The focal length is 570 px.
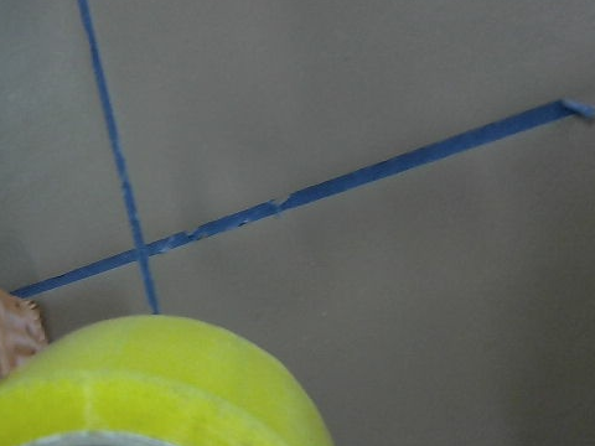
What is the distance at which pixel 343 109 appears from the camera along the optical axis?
36.5cm

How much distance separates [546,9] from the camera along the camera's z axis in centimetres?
31.1

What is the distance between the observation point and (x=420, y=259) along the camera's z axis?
0.342 meters

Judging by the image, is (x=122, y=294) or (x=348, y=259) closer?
(x=348, y=259)

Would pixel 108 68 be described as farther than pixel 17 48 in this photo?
No

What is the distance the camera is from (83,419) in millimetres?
102

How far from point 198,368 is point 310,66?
29.3cm

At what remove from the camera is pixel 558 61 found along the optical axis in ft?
1.013

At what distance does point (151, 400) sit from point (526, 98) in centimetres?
27.8

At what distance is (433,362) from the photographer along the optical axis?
1.113 ft

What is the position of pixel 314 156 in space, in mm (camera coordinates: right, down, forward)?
(11, -43, 374)

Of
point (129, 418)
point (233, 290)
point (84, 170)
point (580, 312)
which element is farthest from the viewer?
point (84, 170)

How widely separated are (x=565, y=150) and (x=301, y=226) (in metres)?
0.160

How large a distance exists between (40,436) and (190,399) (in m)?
0.028

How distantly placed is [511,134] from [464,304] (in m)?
0.098

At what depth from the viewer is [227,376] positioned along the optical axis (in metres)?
0.118

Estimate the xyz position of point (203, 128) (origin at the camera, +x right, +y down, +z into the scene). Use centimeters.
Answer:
(-6.8, -6.9, 41.5)

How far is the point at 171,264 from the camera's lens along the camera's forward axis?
16.88 inches

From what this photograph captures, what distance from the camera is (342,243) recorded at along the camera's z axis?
365mm

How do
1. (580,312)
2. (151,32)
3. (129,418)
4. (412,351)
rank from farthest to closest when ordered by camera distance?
(151,32), (412,351), (580,312), (129,418)

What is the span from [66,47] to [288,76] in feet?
0.730

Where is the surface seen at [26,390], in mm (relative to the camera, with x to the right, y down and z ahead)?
(-49, 30, 102)

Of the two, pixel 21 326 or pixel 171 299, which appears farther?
pixel 21 326
